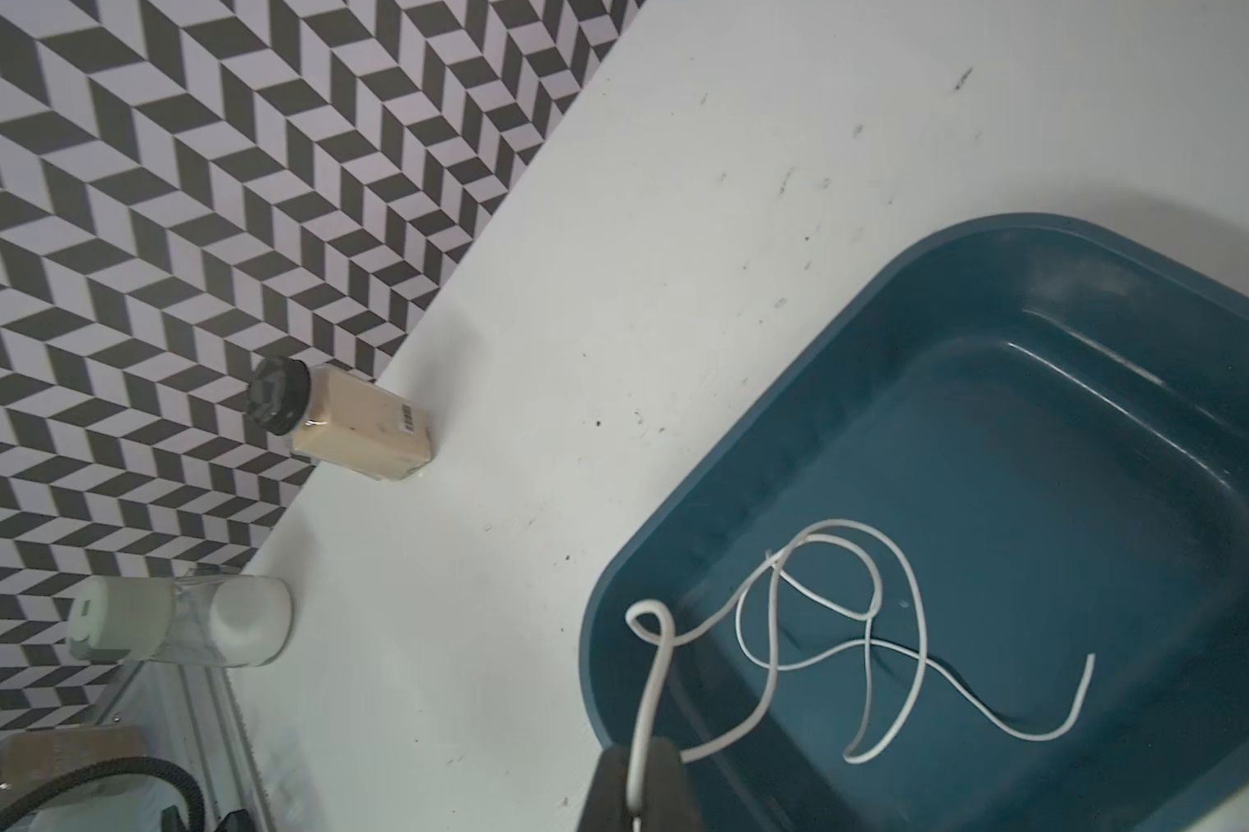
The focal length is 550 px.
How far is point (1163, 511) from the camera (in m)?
0.20
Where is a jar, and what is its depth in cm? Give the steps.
Position in the image: (343, 422)
Endpoints: (328, 462), (353, 377)
Apparent span = sqrt((353 - 328)**2 + (462 - 377)**2) = 89 px
Physical span ~ 5.5 cm
Depth = focal length * physical span / apparent span = 550 * 5.5 / 89 = 34.0 cm
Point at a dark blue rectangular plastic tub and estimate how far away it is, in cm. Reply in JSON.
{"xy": [1052, 409], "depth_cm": 22.5}
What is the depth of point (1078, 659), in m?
0.20
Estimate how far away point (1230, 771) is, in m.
0.13
